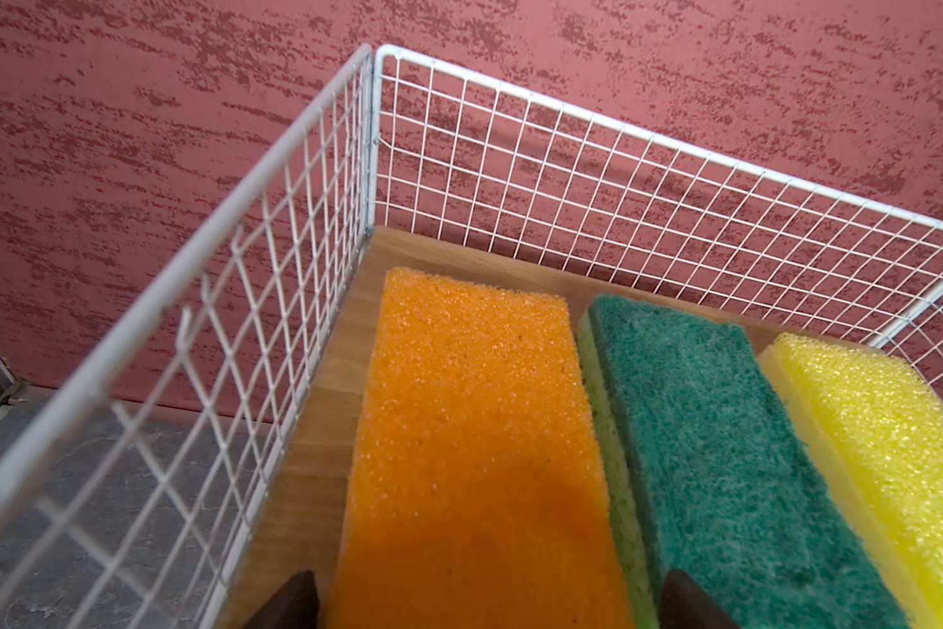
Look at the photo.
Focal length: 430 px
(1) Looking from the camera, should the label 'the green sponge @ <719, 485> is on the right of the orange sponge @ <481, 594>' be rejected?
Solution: No.
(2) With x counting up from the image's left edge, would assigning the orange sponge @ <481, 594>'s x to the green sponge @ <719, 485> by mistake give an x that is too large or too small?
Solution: Too small.
